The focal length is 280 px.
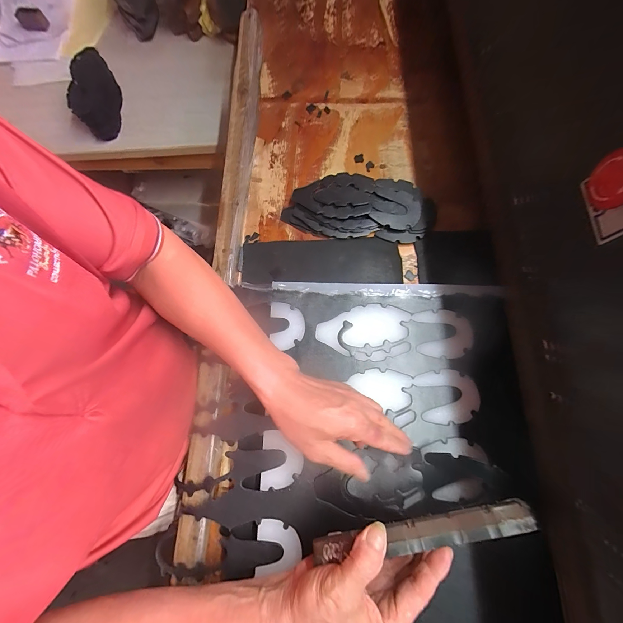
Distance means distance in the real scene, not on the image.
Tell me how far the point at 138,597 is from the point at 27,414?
9.19 inches

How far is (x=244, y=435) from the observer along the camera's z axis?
0.338 metres

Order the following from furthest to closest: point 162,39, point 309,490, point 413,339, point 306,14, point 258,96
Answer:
point 162,39
point 306,14
point 258,96
point 413,339
point 309,490

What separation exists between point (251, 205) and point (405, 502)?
46.7 cm

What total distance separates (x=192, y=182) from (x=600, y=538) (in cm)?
156.2

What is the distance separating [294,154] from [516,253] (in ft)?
1.253

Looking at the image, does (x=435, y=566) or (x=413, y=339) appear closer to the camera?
(x=435, y=566)

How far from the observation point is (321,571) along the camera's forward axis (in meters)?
0.239

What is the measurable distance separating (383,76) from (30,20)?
1094mm

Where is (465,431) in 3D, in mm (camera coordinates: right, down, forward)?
(186, 145, 333)

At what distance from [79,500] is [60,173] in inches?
9.84

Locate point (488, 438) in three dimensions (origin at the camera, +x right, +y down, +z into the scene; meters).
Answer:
(0.208, 0.149, 0.324)

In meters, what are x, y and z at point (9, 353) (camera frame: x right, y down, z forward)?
(-0.165, 0.023, 0.151)

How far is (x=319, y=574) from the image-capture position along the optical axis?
0.781ft

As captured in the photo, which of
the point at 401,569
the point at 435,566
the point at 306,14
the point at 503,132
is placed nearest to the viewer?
the point at 435,566

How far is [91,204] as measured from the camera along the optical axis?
0.783ft

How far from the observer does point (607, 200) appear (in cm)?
20.3

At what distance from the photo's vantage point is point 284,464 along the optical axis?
0.329 metres

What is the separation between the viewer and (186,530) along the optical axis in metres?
0.322

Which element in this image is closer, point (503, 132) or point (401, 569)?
point (401, 569)

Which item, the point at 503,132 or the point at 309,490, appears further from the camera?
the point at 503,132

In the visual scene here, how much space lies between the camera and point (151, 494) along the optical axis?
295 millimetres

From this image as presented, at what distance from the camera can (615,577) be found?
0.223 metres
